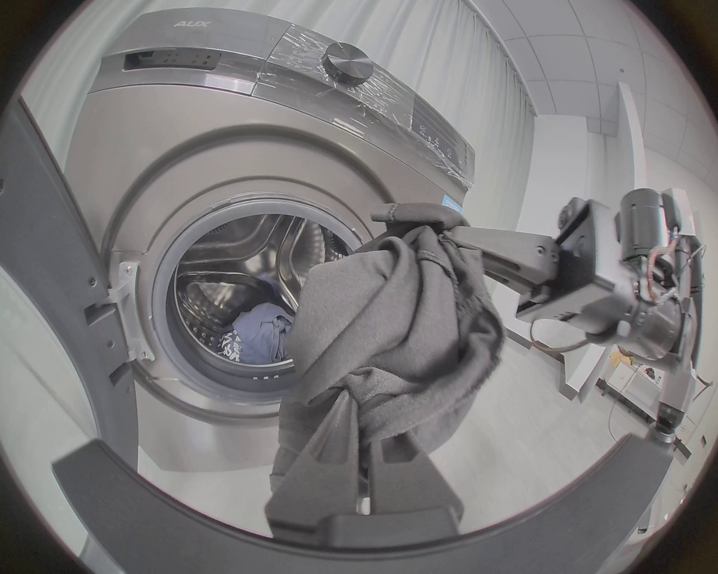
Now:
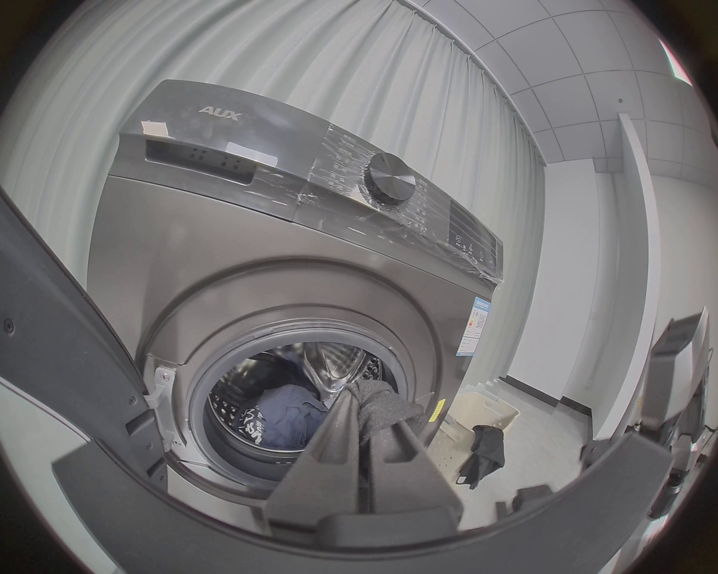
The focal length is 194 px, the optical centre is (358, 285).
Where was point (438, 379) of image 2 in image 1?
hidden
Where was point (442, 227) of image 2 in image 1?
[404, 113]
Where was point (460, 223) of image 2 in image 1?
[426, 117]
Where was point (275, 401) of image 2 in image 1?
[250, 318]
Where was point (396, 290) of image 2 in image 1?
[357, 168]
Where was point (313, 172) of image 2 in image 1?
[272, 56]
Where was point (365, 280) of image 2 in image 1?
[324, 154]
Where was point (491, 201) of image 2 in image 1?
[474, 137]
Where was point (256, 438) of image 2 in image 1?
[234, 359]
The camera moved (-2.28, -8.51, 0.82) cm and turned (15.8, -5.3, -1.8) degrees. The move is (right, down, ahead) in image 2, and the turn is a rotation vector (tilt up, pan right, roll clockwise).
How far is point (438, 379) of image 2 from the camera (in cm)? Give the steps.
Same point in image 1: hidden, so can't triangulate
Depth by eye ≈ 30.9 cm
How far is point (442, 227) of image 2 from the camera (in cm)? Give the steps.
Same point in image 1: (404, 113)
Lens distortion: too large to triangulate
Depth by eye ≈ 24.1 cm
